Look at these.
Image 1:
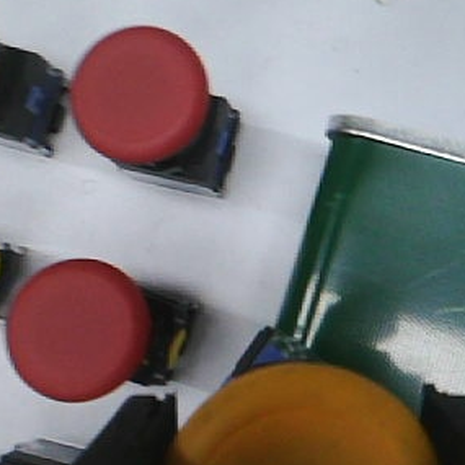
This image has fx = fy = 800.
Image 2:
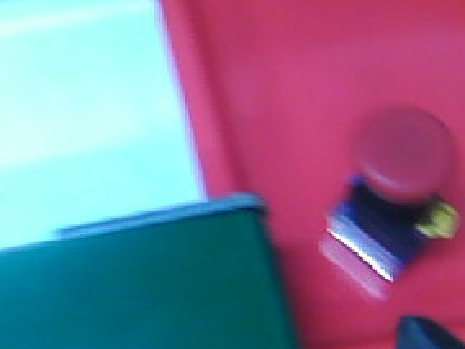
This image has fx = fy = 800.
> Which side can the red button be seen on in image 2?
Right
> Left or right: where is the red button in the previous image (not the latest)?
Left
